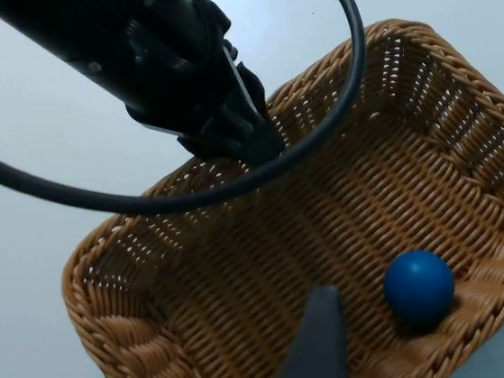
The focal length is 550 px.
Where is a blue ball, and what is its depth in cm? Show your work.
Location: (419, 282)
Edge pixels: (418, 251), (418, 325)
Size in pixels = 325 - 251 = 74 px
Physical size: about 4.5 cm
Depth = focal length * physical size / size in pixels = 550 * 4.5 / 74 = 33.4 cm
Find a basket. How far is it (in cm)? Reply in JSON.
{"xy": [435, 165], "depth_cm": 40.4}
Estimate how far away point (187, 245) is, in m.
0.391
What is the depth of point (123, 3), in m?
0.232
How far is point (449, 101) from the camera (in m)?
0.386
